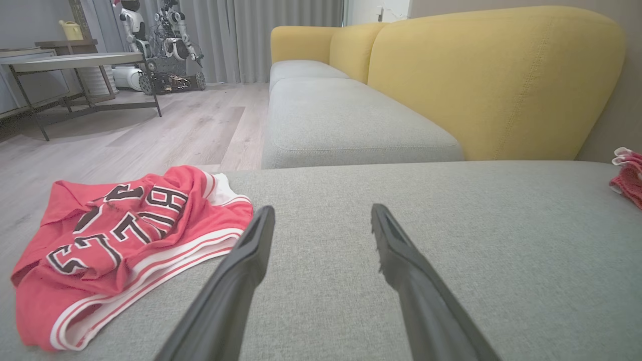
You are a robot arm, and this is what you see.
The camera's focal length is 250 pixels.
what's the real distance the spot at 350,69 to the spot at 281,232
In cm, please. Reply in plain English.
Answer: That's roughly 184.5 centimetres.
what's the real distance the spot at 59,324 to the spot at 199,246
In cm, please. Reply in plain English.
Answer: That's roughly 11.6 centimetres.
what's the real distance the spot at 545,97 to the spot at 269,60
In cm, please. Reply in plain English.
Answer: That's roughly 344.8 centimetres.
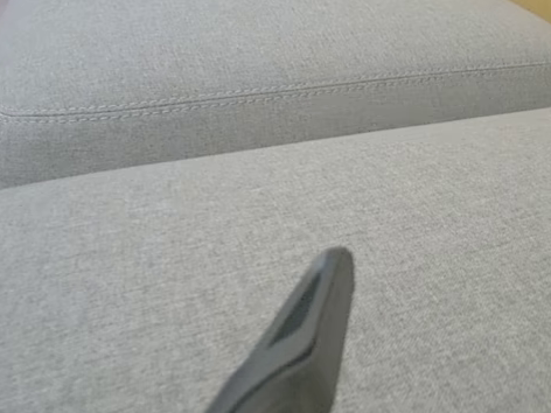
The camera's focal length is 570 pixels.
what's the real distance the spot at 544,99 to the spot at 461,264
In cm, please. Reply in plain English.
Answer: That's roughly 39.1 centimetres.
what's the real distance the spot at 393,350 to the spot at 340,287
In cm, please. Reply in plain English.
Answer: That's roughly 6.9 centimetres.
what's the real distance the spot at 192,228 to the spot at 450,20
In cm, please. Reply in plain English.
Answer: That's roughly 40.2 centimetres.
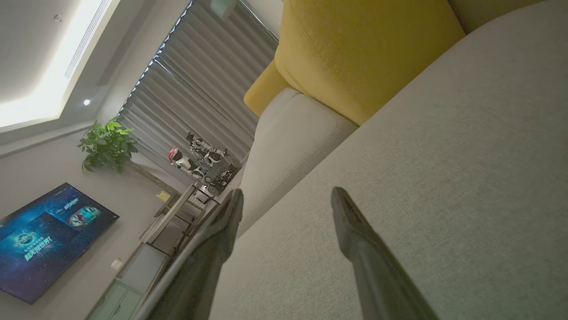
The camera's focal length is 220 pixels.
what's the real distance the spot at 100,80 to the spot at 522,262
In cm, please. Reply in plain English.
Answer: That's roughly 460.7 centimetres.
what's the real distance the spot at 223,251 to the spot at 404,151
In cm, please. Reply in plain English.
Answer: That's roughly 27.1 centimetres.
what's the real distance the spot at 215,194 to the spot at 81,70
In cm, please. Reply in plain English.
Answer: That's roughly 242.7 centimetres.
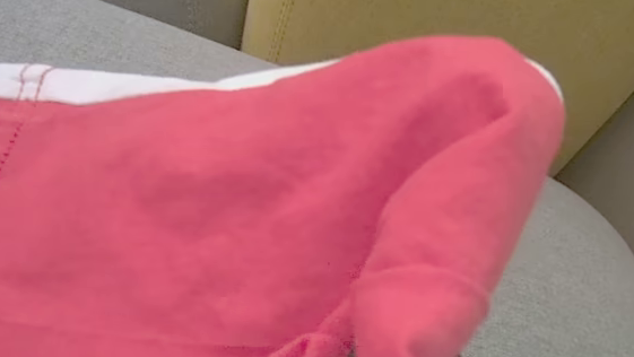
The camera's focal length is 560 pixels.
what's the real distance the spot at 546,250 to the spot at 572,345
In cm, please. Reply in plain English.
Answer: That's roughly 6.9 centimetres.
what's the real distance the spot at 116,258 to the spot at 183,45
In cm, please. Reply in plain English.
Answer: That's roughly 19.4 centimetres.
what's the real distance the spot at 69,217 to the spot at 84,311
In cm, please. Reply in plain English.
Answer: That's roughly 2.8 centimetres.
